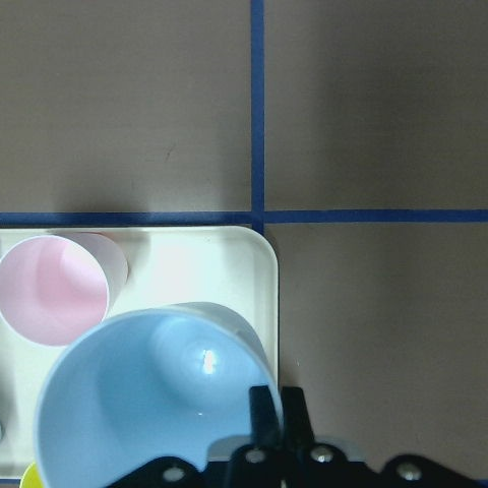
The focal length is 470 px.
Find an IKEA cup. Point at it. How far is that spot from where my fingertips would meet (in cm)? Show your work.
Where the fingertips would meet: at (283, 415), depth ≈ 16.0 cm
IKEA cup: at (155, 383), depth ≈ 20.9 cm
Ahead = object depth - fingertip depth = 20.9 - 16.0 = 4.9 cm
Right of the fingertips ≈ -5.3 cm
Down from the fingertips ≈ 0.4 cm
Total distance = √(ahead² + right² + down²) = √(4.9² + (-5.3)² + 0.4²) = 7.2 cm
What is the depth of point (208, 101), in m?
0.362
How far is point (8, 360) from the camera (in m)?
0.398
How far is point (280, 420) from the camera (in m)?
0.135
